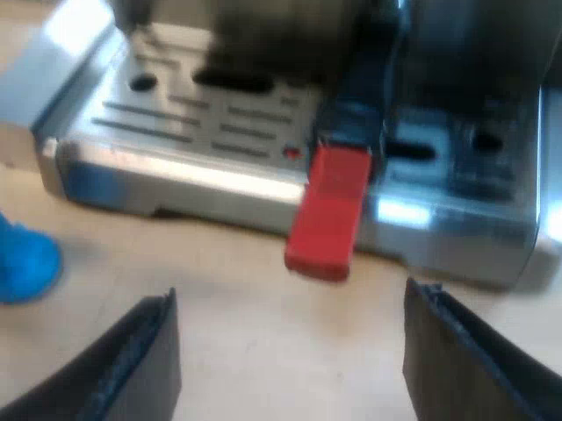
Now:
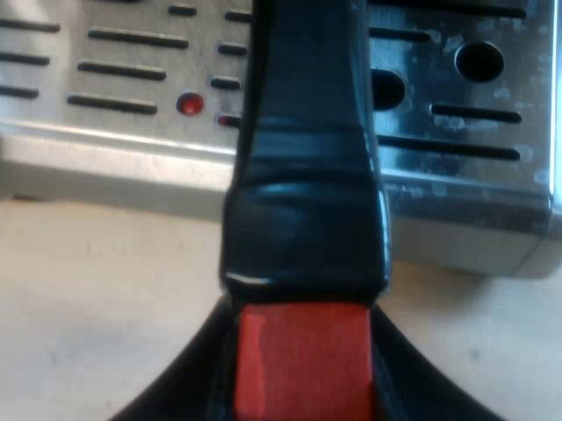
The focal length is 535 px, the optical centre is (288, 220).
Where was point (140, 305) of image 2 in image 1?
[215, 316]
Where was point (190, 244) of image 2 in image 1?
[256, 274]
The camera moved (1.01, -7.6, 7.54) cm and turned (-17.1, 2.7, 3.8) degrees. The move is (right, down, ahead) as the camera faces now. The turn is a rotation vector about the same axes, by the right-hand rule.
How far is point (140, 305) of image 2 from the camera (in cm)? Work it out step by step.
Same point in image 1: (215, 316)
Lens distortion: small
With the camera's turn undone = (215, 316) rotated by (17.1, -2.7, -3.8) degrees = (191, 161)
Disparity in y = 161 - 305 = -144 px
Pixels from centre = 161 - 220 = -59 px
Depth = (focal length × move down - pixels from centre × move ahead) / disparity = (535 × (-7.6) - (-59) × 7.54) / (-144) = (-4066 - (-444.86)) / (-144) = -3621.14 / (-144) = 25.1 cm
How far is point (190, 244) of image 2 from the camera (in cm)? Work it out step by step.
Same point in image 1: (256, 274)
Lens distortion: small
With the camera's turn undone = (256, 274) rotated by (17.1, -2.7, -3.8) degrees = (228, 116)
Disparity in y = 116 - 244 = -128 px
Pixels from centre = 116 - 220 = -104 px
Depth = (focal length × move down - pixels from centre × move ahead) / disparity = (535 × (-7.6) - (-104) × 7.54) / (-128) = (-4066 - (-784.16)) / (-128) = -3281.84 / (-128) = 25.6 cm
